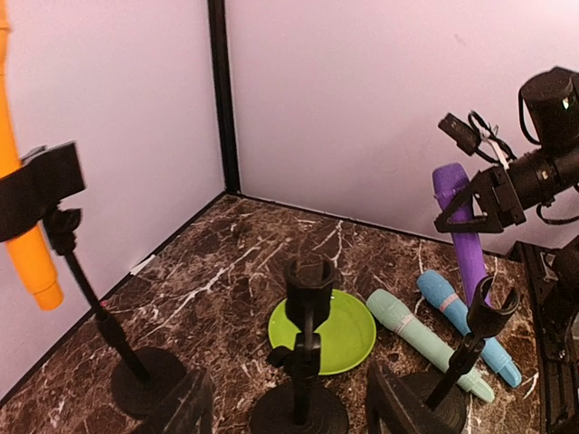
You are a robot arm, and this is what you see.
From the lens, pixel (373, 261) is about 54.3 cm away.
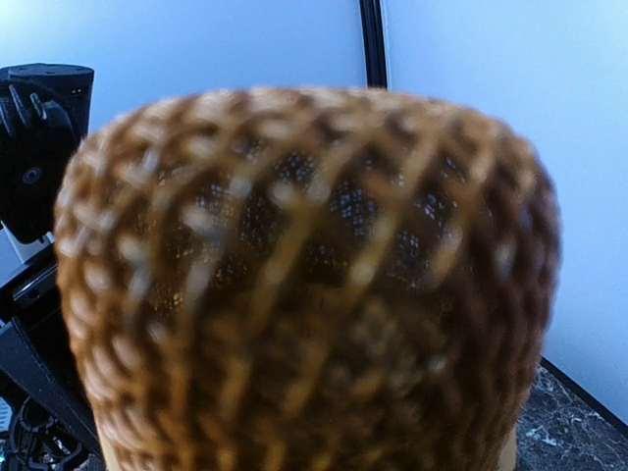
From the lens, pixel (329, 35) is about 55.9 cm away.
